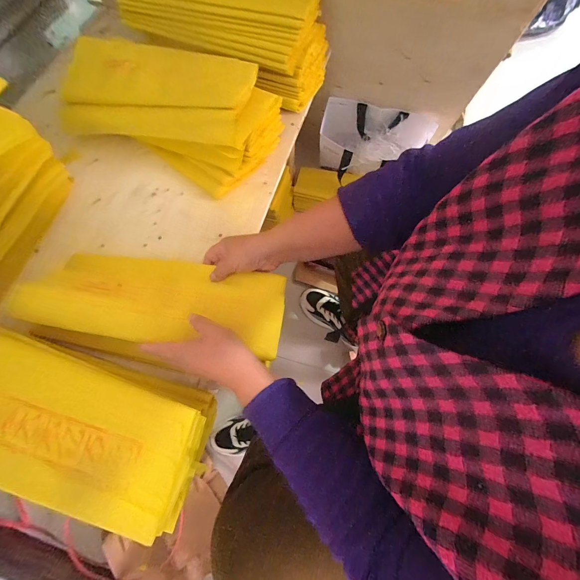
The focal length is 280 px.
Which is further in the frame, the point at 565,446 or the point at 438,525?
the point at 438,525

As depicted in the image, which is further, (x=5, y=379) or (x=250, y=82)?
(x=250, y=82)

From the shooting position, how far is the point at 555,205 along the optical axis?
15.5 cm

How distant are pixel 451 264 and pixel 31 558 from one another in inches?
42.66

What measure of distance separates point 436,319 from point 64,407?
1.284 ft

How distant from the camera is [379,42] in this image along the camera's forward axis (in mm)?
648

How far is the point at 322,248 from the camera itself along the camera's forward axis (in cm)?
37.9

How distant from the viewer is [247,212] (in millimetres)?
512

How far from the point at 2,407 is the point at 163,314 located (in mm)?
193

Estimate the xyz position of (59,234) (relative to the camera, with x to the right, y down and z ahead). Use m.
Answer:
(-0.432, -0.103, 0.519)

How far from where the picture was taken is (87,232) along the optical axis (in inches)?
20.46

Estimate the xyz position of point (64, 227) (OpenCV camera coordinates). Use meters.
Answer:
(-0.427, -0.118, 0.524)

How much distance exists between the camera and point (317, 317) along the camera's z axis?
84.2 cm

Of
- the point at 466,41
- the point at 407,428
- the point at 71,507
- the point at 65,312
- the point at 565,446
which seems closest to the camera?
the point at 565,446

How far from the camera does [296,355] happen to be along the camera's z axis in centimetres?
83.3

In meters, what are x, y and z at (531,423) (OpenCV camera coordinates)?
(0.119, 0.066, 0.136)

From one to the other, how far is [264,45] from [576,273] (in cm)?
60.9

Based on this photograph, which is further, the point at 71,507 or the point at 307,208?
the point at 307,208

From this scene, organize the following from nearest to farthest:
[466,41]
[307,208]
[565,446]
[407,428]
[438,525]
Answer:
1. [565,446]
2. [438,525]
3. [407,428]
4. [466,41]
5. [307,208]

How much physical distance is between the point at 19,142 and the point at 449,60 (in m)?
0.86

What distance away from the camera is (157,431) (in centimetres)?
29.8

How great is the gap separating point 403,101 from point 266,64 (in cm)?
46.1

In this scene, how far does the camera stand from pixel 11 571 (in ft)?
2.03
